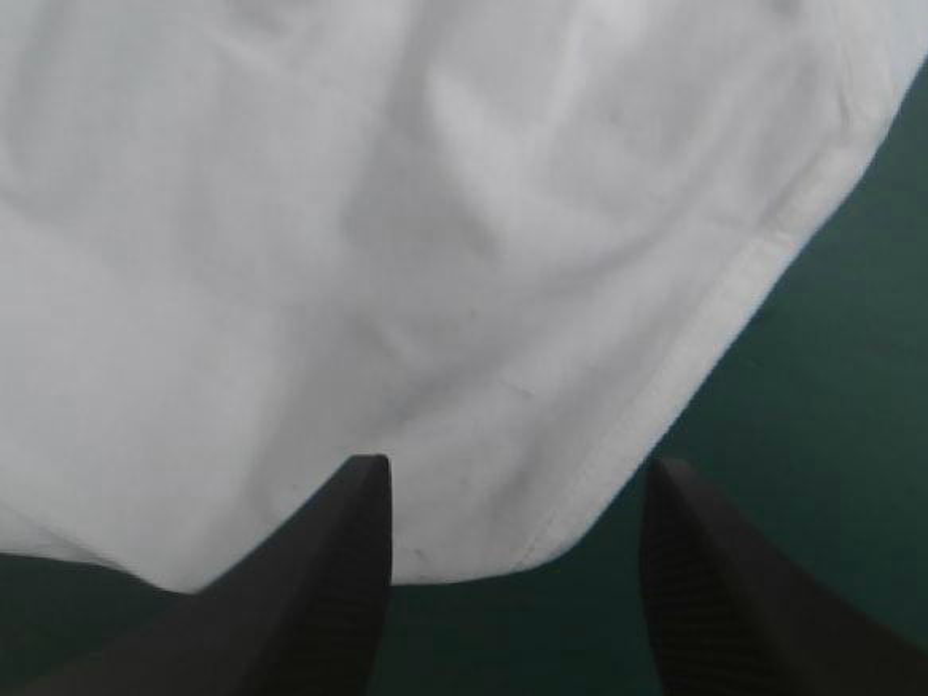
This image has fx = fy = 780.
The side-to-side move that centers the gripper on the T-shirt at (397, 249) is 2.6 centimetres to the left.
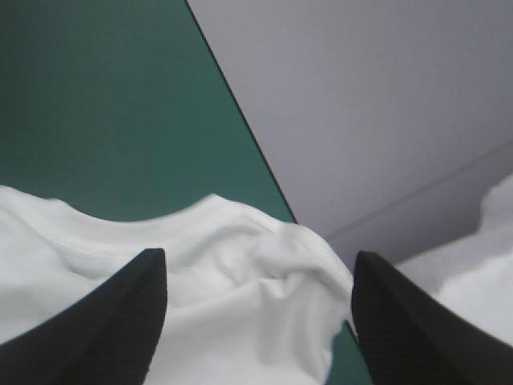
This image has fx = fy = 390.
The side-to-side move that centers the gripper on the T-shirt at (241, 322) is 1.2 centimetres to the left.
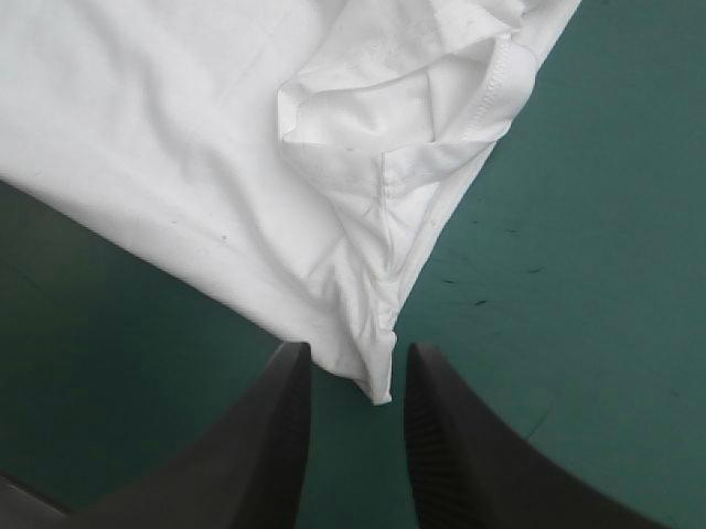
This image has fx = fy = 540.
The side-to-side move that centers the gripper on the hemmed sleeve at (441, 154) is 4.3 centimetres to the right.
